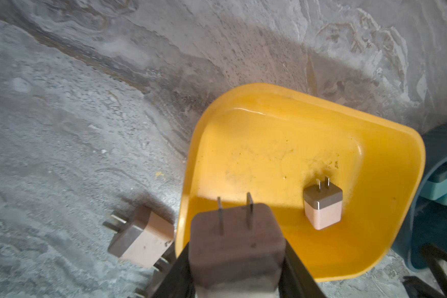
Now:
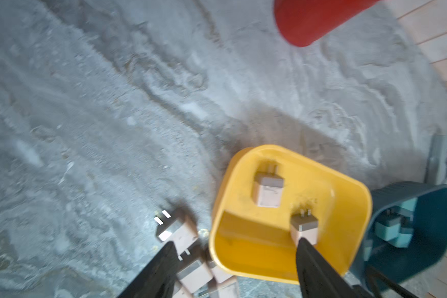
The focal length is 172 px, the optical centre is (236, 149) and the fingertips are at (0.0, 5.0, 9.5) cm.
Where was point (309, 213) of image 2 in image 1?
[329, 183]
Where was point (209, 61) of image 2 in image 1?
out of view
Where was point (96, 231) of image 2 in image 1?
[29, 254]
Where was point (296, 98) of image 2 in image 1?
[296, 7]
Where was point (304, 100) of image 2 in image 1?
[309, 9]
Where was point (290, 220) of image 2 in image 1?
[303, 195]
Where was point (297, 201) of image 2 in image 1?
[310, 168]
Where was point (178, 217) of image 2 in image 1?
[136, 221]
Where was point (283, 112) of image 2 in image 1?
[277, 35]
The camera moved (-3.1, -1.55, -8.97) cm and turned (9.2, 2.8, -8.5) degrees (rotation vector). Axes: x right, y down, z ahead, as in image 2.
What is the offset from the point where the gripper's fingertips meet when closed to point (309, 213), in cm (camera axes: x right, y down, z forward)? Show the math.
Same point in image 1: (329, 183)
Lens distortion: small, but non-square pixels can throw off triangulation
Estimated depth ≈ 31.1 cm
Right of the camera ≈ 13.2 cm
Down from the camera ≈ 10.9 cm
From the fingertips = (right, down, depth) - fingertips = (13.2, 10.9, 31.1) - (0.0, 5.0, 9.5) = (13.2, 5.9, 21.6) cm
Between the fingers? no
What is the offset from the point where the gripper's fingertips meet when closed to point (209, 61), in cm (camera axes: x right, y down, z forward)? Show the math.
Same point in image 1: out of view, so can't triangulate
Estimated depth ≈ 23.9 cm
Right of the camera ≈ -3.8 cm
Down from the camera ≈ -11.4 cm
From the fingertips = (right, down, depth) - fingertips = (-3.8, -11.4, 23.9) - (0.0, 5.0, 9.5) = (-3.8, -16.4, 14.4) cm
Between the fingers? no
